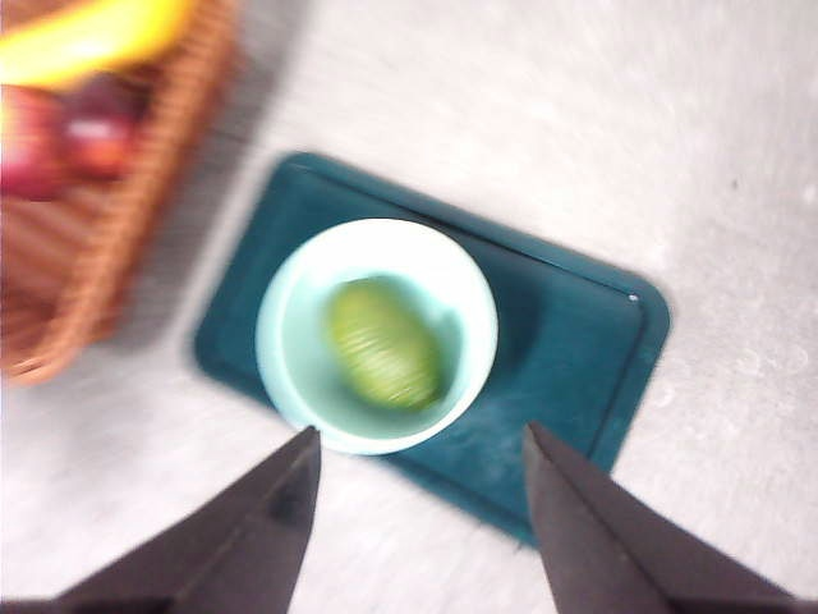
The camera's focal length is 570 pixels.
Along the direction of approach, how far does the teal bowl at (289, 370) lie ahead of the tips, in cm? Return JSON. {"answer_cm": 17.2}
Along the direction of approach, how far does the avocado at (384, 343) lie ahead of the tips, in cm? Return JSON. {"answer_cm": 16.7}
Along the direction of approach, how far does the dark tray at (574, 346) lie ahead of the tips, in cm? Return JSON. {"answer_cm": 19.4}
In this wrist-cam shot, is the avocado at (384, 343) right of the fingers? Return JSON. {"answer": false}
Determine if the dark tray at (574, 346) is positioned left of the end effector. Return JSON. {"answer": false}
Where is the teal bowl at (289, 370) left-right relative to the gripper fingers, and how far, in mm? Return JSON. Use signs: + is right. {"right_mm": -70}
